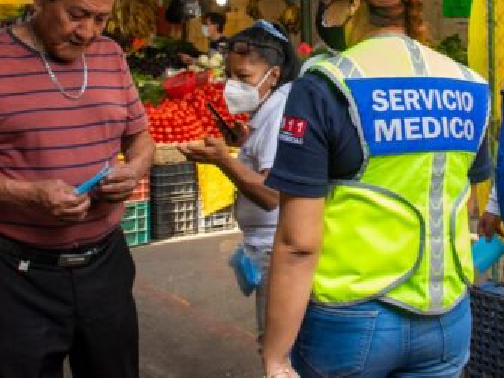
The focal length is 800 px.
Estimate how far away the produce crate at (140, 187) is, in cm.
692.2
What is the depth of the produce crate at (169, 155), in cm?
693.4
